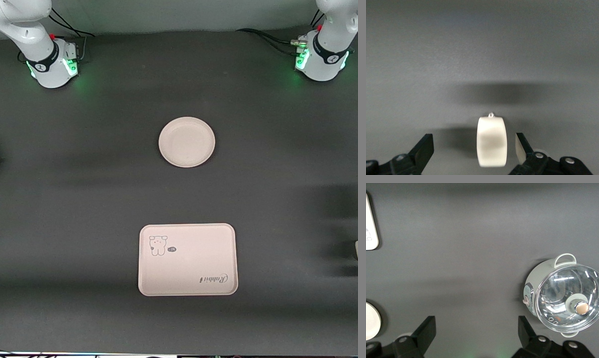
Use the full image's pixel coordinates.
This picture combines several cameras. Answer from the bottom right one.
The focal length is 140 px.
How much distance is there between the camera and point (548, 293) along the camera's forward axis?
1.869 ft

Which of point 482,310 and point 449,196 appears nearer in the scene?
point 449,196

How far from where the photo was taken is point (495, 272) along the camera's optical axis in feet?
1.905

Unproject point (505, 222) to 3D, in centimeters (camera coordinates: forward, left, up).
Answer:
(53.8, -8.5, 18.4)

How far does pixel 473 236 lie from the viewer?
549 mm

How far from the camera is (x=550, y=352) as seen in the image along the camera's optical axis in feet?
0.312

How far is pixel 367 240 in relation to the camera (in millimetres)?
547

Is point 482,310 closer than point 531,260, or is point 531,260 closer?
point 531,260

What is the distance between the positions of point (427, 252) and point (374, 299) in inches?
12.64

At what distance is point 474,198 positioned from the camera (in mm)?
519

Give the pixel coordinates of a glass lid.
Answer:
(564, 296)

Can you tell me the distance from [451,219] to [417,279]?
0.281m

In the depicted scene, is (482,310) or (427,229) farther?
(482,310)

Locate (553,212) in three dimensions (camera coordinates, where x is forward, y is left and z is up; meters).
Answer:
(0.530, -0.265, 0.221)

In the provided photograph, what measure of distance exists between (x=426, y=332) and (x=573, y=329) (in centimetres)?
54.8

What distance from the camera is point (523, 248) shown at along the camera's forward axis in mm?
560

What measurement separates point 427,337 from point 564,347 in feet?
0.376

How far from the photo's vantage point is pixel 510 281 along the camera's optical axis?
0.590 metres
